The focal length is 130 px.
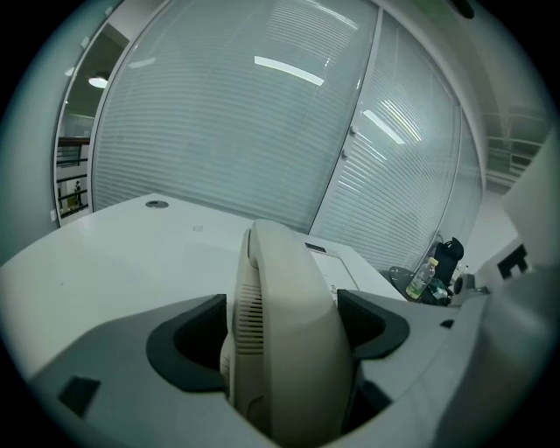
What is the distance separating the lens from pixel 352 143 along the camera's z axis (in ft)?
1.286

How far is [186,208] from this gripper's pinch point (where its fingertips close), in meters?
0.362

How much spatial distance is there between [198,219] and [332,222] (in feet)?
1.554

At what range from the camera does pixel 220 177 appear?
394 millimetres

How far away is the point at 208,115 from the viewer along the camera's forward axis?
1.024 ft

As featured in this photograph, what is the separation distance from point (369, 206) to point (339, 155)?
0.885 feet

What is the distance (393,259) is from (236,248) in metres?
0.921

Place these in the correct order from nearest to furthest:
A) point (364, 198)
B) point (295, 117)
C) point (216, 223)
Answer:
point (216, 223), point (295, 117), point (364, 198)

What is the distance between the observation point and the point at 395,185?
49.7cm

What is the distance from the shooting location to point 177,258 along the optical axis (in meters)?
0.170

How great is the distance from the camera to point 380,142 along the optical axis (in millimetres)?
415

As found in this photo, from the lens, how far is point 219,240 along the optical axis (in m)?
0.257

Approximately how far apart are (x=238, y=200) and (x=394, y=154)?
2.264 ft

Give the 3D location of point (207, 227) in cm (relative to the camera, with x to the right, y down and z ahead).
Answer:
(-17.1, 0.5, 28.5)

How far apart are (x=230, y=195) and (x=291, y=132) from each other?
0.290 meters

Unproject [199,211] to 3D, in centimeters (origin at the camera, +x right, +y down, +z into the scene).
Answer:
(-23.2, -3.9, 34.3)

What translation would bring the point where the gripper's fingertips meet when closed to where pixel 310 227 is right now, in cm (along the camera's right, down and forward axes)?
(10.6, -4.4, 39.8)

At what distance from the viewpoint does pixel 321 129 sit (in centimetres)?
38.2

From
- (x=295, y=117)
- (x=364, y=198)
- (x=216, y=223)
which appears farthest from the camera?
(x=364, y=198)

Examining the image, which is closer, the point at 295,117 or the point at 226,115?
the point at 226,115

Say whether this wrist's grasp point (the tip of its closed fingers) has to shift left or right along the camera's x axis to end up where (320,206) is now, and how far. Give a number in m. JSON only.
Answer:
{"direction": "right", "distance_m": 0.136}

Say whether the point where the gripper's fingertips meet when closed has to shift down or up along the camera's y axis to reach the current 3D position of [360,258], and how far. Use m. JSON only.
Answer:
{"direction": "down", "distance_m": 0.069}

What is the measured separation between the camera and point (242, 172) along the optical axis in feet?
1.317

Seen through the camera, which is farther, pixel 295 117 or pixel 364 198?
pixel 364 198

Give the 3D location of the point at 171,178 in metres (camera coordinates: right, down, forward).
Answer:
(-0.376, -0.160, 0.360)

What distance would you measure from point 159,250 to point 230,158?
331 millimetres

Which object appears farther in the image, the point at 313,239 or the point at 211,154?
the point at 313,239
